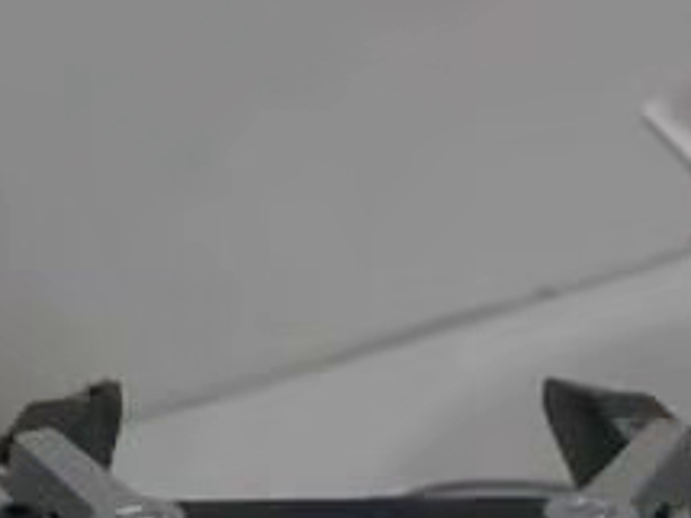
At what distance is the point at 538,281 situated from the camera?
74.0 centimetres

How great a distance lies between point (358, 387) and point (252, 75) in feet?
0.710

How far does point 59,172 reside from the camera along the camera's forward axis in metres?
0.713

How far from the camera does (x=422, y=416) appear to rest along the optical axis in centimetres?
64.5

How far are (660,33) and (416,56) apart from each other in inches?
6.17

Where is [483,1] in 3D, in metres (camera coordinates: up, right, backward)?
(0.165, 0.088, -0.672)

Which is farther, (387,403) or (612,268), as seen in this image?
(612,268)

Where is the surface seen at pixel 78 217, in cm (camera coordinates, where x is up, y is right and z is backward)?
(2.9, -18.6, -72.5)

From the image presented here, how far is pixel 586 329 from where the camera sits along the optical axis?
26.61 inches

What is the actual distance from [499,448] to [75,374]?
0.332 meters

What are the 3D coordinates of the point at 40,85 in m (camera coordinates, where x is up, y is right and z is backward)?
(0.117, -0.206, -0.693)

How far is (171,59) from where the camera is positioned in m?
0.686

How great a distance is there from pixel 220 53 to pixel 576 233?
26.9cm

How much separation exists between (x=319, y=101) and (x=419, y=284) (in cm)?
14.6

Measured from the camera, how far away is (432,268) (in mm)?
737

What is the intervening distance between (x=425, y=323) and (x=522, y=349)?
0.291 ft

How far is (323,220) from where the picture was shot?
724 mm

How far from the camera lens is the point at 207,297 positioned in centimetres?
74.4

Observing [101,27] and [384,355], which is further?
[384,355]

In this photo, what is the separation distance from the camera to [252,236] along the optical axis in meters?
0.729
